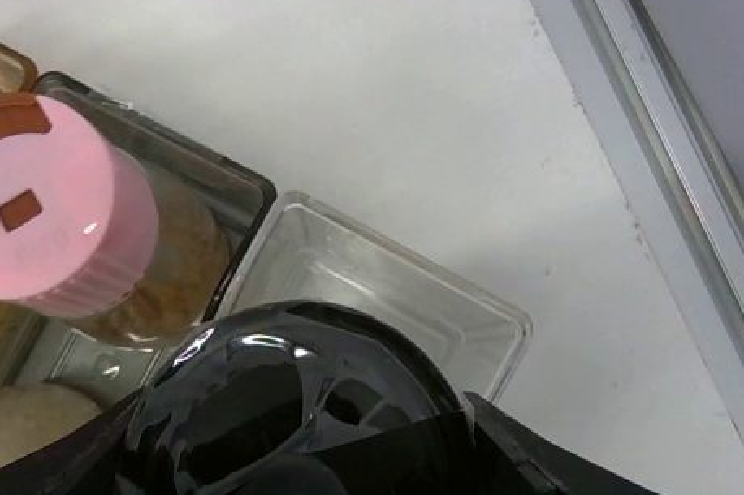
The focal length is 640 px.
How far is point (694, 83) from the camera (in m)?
0.258
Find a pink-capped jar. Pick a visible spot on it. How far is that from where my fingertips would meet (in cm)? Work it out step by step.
Where the fingertips would meet: pixel (305, 403), depth ≈ 14.9 cm
Pink-capped jar: pixel (30, 211), depth ≈ 13.6 cm
Ahead = object depth − fingertip depth = 13.6 − 14.9 = -1.3 cm
Right of the fingertips ≈ -5.9 cm
Down from the fingertips ≈ -4.3 cm
Total distance = √(ahead² + right² + down²) = √((-1.3)² + (-5.9)² + (-4.3)²) = 7.4 cm
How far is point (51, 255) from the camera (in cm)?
13.5
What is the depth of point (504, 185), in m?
0.241
